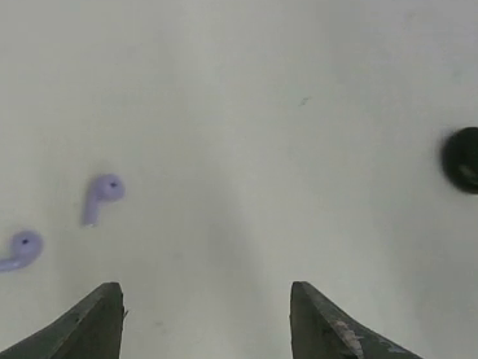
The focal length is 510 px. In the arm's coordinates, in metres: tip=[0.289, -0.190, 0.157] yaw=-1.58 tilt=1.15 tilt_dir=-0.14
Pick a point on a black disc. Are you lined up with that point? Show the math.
Black disc: pixel (473, 161)
Where the gripper would land, going straight down: (135, 326)
Gap right in the image ≈ 0.229 m
Gap up in the image ≈ 0.113 m
Image right, in the arm's axes = (cos(yaw), sin(yaw)) = (cos(-1.58), sin(-1.58)) = (-0.009, -1.000)
Image up, in the arm's axes = (-sin(yaw), cos(yaw)) = (1.000, -0.009)
Move = gap right × image right + gap up × image up = 0.229 × (-0.009, -1.000) + 0.113 × (1.000, -0.009) = (0.111, -0.230) m
Goal = tip + move = (0.289, -0.190) + (0.111, -0.230) = (0.400, -0.420) m
Length of the move = √(0.111² + (-0.230)²) = 0.255 m
Lined up (within 0.02 m)? 0.255 ≥ 0.02, so no
